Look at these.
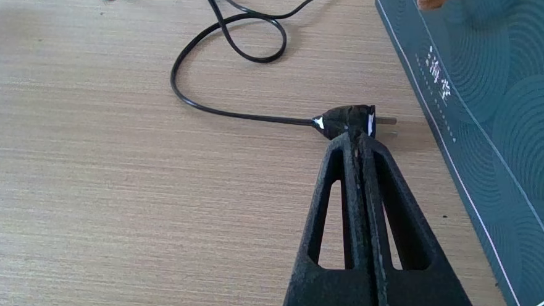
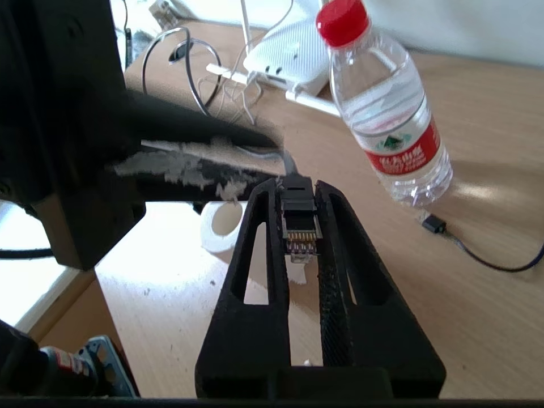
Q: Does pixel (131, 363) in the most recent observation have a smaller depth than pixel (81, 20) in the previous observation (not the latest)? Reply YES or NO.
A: NO
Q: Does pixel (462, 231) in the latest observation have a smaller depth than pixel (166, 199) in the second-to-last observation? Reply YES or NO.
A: NO
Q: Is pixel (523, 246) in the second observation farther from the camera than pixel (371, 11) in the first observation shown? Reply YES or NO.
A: NO
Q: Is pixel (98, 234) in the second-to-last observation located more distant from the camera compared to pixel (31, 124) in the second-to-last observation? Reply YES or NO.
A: NO
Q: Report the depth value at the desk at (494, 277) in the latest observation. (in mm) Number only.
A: 292
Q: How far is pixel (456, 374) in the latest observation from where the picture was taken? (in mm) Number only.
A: 274
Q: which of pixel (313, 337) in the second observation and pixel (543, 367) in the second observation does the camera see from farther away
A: pixel (313, 337) in the second observation
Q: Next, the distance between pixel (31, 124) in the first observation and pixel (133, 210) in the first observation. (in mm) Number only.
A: 119
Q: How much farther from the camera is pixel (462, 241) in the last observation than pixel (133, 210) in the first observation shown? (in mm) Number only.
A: 56
